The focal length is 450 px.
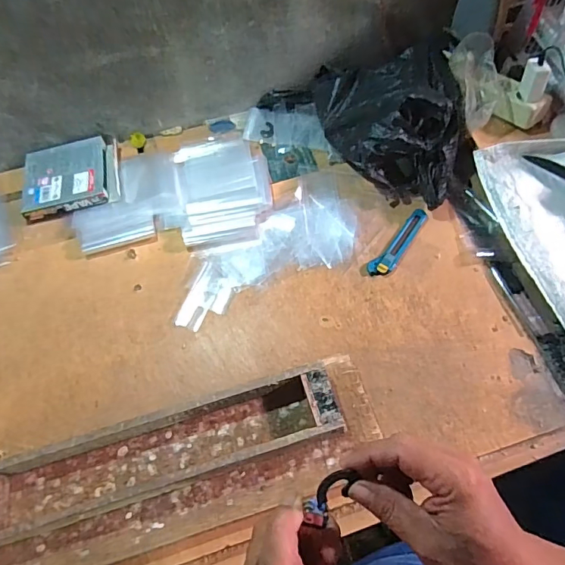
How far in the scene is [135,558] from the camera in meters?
0.52

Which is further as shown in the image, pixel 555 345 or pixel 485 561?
pixel 555 345

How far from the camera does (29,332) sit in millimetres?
683

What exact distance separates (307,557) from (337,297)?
1.250 feet

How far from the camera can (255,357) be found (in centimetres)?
63.2

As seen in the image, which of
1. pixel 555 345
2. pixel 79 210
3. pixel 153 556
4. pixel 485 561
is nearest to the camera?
pixel 485 561

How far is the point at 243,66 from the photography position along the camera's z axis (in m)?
0.78

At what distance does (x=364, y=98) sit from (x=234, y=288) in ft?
1.26

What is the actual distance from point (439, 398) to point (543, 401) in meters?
0.13

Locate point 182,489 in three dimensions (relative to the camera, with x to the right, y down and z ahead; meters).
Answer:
(-0.118, 0.247, 0.540)

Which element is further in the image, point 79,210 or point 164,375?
point 79,210

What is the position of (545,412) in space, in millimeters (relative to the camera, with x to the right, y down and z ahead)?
(334, 165, 554)

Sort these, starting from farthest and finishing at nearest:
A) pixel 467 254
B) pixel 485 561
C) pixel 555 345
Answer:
pixel 467 254 > pixel 555 345 > pixel 485 561

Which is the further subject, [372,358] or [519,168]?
[519,168]

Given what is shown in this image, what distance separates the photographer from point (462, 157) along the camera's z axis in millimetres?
735

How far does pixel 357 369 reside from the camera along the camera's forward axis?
59.6cm

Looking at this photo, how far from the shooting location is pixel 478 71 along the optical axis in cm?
71.8

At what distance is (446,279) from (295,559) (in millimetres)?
467

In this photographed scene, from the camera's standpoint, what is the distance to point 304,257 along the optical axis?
70.2cm

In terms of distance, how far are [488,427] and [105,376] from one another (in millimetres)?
516

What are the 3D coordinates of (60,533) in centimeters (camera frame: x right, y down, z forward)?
(-25.6, 29.0, 52.9)

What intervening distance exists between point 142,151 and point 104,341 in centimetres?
37.8

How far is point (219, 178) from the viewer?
0.77 m
